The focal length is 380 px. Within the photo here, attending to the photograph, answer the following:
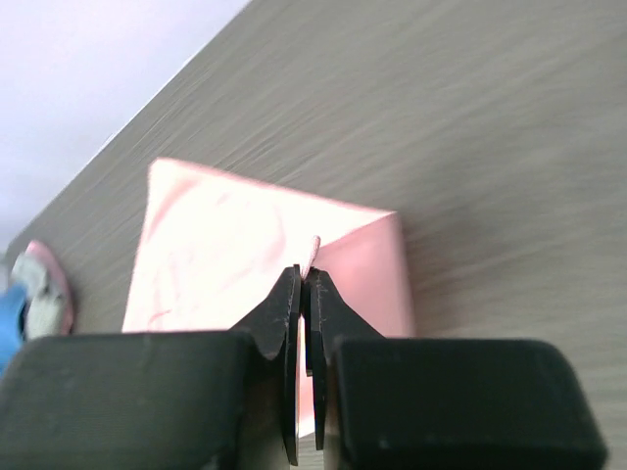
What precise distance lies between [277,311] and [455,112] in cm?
21.3

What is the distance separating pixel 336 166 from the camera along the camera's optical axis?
1.015 ft

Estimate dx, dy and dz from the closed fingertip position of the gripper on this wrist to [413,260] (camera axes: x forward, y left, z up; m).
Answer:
(0.113, -0.070, 0.000)

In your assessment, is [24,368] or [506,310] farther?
[506,310]

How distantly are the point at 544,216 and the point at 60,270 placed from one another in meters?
0.68

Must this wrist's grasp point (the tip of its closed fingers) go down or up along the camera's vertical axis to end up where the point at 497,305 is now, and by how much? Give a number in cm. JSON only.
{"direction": "down", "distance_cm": 2.4}

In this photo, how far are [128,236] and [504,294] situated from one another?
44.6 cm

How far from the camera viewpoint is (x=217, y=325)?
1.225ft

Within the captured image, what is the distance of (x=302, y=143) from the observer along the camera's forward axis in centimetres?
33.3

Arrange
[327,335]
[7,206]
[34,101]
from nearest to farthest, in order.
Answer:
[327,335], [34,101], [7,206]

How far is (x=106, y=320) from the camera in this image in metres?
0.51

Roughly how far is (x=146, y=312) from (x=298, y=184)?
261 mm

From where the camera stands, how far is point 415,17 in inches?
10.98

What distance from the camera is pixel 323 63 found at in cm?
32.7

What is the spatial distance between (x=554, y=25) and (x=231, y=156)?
282 mm

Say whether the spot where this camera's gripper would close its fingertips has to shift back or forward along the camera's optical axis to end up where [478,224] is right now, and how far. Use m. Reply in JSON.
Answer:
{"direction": "forward", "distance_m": 0.090}

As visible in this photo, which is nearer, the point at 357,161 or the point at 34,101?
the point at 357,161

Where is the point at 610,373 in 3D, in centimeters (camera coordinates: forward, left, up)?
(19.3, -15.0, -7.1)

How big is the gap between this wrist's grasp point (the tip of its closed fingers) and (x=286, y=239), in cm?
18.3

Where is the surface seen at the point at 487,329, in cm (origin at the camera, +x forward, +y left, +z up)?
(23.1, -10.4, -5.7)

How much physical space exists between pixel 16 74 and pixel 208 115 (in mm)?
206

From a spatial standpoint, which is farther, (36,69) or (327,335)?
(36,69)

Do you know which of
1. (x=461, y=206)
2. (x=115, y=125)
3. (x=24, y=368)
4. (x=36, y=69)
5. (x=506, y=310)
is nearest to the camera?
(x=24, y=368)

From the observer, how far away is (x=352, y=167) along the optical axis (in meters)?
0.30

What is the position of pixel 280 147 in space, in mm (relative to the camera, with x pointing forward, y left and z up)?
(348, 31, 79)

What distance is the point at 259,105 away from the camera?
371 millimetres

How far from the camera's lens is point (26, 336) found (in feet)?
1.76
